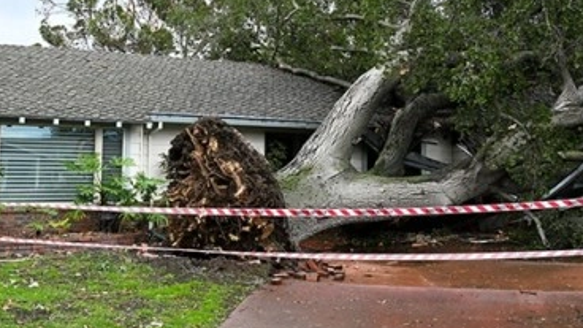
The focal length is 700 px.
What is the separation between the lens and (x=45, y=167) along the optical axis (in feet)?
42.4

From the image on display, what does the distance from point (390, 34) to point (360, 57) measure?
2971 mm

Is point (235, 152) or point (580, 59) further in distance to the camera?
point (580, 59)

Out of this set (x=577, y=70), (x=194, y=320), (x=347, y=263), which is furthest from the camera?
(x=577, y=70)

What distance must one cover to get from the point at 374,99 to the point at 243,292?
24.7ft

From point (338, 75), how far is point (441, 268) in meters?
8.85

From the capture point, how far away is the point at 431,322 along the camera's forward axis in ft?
22.9

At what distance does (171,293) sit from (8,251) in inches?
130

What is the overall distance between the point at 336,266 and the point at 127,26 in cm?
2779

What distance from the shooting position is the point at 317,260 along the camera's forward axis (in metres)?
10.1

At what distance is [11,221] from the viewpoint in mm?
11672

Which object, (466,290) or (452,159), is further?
(452,159)

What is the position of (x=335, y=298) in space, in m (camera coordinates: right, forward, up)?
(0.48, 7.96, -1.48)

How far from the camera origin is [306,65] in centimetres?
1917

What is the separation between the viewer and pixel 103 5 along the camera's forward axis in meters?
36.0

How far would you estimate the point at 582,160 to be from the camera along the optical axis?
12225mm

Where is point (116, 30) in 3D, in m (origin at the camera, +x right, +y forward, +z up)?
(-8.88, 35.19, 6.75)

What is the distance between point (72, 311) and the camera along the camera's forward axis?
20.8 feet

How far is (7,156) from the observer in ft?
41.3

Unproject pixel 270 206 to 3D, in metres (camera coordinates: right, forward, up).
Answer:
(-0.29, 9.74, -0.57)

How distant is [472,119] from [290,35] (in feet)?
22.6

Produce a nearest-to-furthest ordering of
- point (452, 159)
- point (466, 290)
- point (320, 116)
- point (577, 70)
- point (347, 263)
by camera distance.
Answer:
point (466, 290)
point (347, 263)
point (577, 70)
point (320, 116)
point (452, 159)

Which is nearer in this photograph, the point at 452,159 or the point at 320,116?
the point at 320,116
